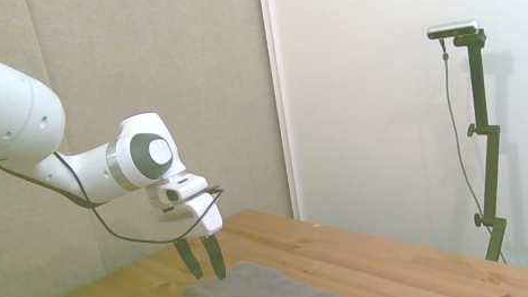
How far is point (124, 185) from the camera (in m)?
0.755
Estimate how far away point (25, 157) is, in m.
0.569
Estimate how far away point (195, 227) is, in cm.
84.1
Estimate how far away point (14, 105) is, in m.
0.516
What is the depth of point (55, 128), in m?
0.570
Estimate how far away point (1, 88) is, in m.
0.504
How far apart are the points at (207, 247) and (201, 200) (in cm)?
10.1
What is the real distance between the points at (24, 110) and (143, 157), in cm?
23.0
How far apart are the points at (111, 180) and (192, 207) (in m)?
0.144
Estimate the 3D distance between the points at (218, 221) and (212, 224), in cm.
1.3
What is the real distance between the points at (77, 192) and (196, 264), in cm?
29.1
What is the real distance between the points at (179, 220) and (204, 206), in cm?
8.6
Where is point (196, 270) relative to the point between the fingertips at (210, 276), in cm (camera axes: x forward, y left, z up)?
2.4, 3.4, 0.6
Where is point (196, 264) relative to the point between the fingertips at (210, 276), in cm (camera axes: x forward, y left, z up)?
2.6, 3.4, 1.7
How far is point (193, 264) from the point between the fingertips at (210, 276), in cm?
4.8
